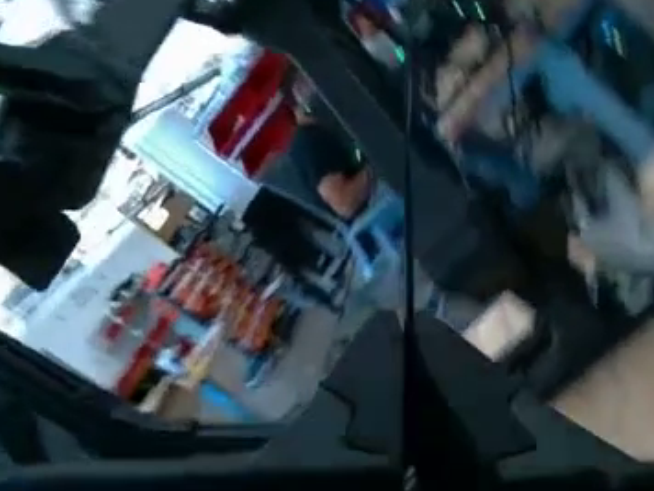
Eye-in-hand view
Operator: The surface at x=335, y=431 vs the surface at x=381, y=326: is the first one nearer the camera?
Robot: Yes
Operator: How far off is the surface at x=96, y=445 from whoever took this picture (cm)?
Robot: 53.1 cm
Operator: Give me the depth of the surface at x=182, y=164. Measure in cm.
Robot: 362.8 cm
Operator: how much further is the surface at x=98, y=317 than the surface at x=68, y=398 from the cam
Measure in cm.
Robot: 311.5 cm
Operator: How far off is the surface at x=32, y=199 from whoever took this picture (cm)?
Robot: 28.3 cm
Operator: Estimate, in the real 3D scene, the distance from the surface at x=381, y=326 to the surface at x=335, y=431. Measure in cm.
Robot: 3.1 cm
